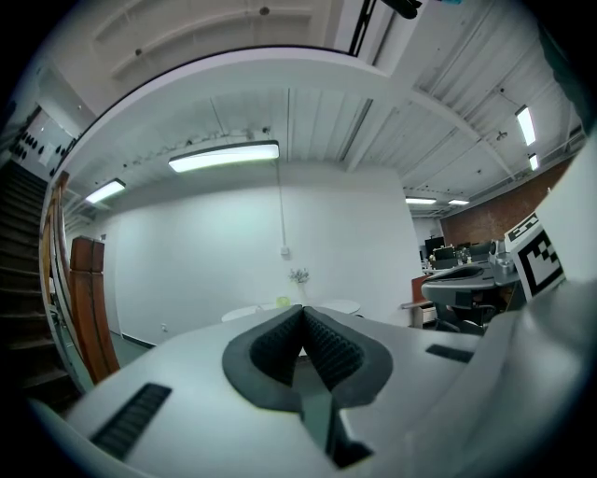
What is the distance between the camera and the spot at (255,250)? Approximately 1.56 meters.
how far behind the spot at (174,257), depth-wise, is the spot at (407,151)? Approximately 0.32 meters.
Is the distance from the camera to the spot at (194,257) greater than the distance to the spot at (241,173)? Reply YES or NO. NO
what is distance of the spot at (284,167) to the camera Estimated at 1.86 meters.
Where along the depth axis is the spot at (311,125), counting from the camera? I'd say 1.35 meters.
Can you measure the spot at (311,125) to the spot at (174,257)? I'd say 2.30 meters.
The spot at (241,173) and the spot at (407,151): distance? They're about 2.60 meters apart.
